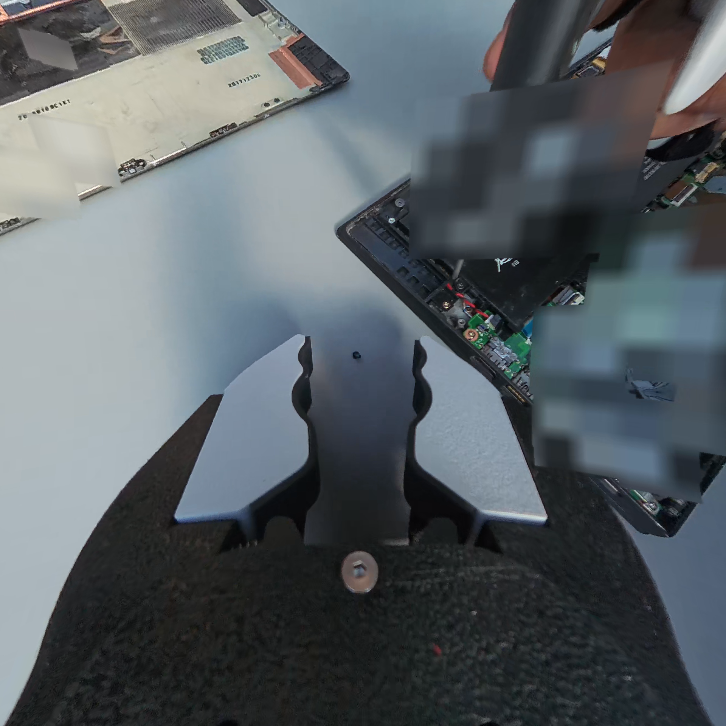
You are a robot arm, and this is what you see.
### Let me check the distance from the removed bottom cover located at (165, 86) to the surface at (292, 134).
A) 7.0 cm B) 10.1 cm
B

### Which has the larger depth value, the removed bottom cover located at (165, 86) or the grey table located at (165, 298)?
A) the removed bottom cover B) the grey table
A

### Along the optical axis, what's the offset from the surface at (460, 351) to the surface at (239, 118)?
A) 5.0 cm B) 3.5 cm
A

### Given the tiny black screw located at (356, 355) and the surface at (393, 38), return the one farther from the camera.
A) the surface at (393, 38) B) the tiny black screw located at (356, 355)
A

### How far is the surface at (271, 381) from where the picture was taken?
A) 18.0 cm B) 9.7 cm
B

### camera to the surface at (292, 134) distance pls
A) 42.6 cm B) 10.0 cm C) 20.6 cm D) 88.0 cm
C

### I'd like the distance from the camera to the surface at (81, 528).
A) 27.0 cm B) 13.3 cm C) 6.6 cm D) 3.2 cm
B

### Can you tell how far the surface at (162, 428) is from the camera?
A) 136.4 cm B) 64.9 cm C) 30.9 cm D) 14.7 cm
D

